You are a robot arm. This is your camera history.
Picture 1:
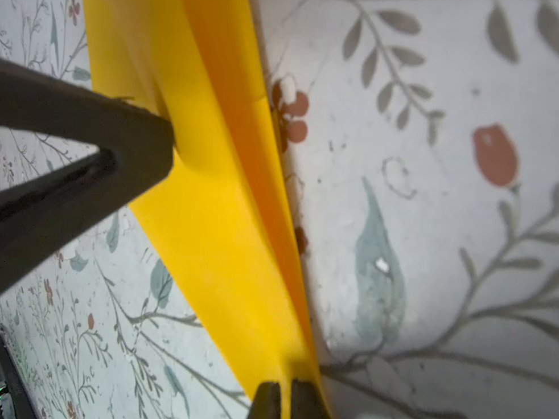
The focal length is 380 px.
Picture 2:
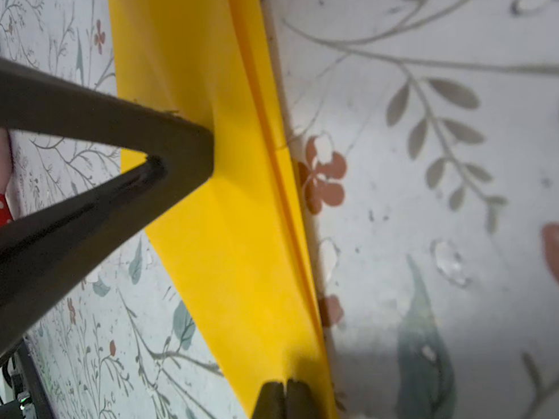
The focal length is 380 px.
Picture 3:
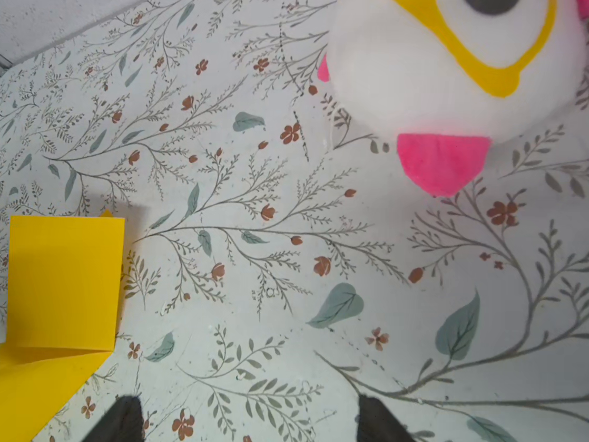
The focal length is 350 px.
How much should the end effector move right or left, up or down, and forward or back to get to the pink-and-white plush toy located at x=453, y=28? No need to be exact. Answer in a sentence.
The pink-and-white plush toy located at x=453, y=28 is 3 inches to the right, 3 inches up and 4 inches forward.
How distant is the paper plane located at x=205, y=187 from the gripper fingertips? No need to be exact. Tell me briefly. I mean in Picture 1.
2 inches from the fingertips.
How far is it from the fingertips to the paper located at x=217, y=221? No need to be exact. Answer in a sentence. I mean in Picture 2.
It measures 2 inches.
